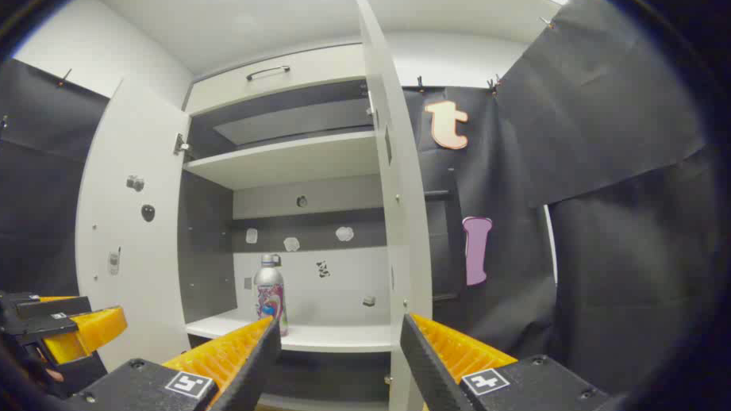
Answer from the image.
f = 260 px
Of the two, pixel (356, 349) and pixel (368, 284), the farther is pixel (368, 284).
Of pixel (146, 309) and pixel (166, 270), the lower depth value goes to pixel (146, 309).
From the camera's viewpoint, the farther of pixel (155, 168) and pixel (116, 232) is pixel (155, 168).
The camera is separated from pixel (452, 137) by 1095 mm.
